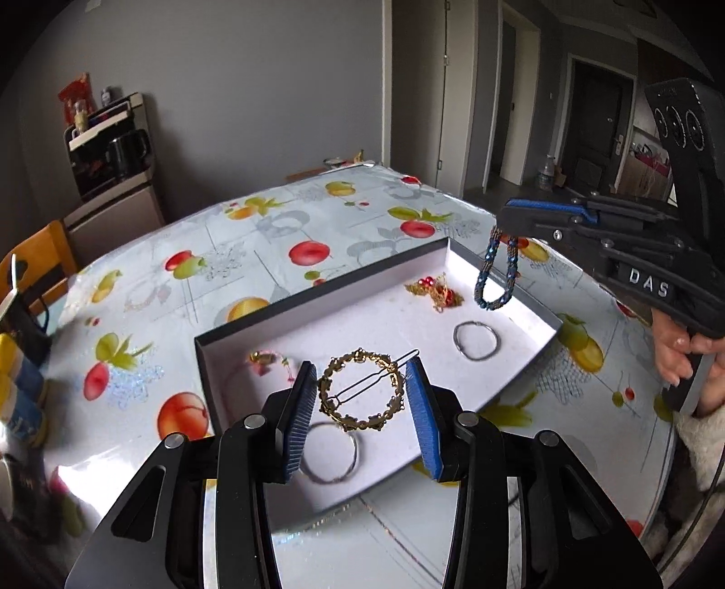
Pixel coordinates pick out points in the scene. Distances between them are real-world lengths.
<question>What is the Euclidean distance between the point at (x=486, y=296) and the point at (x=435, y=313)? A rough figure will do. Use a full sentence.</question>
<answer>The straight-line distance between the point at (x=486, y=296) and the point at (x=435, y=313) is 7 centimeters.</answer>
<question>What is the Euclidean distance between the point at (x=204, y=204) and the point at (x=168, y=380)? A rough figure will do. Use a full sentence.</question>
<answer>The straight-line distance between the point at (x=204, y=204) and the point at (x=168, y=380) is 123 centimeters.</answer>
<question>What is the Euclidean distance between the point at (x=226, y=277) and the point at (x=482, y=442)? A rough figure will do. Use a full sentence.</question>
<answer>The straight-line distance between the point at (x=226, y=277) and the point at (x=482, y=442) is 35 centimeters.</answer>
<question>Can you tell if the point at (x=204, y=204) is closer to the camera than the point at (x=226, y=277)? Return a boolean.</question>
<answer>false</answer>
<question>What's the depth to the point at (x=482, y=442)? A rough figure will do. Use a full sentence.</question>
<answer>The depth of the point at (x=482, y=442) is 6 centimeters.</answer>
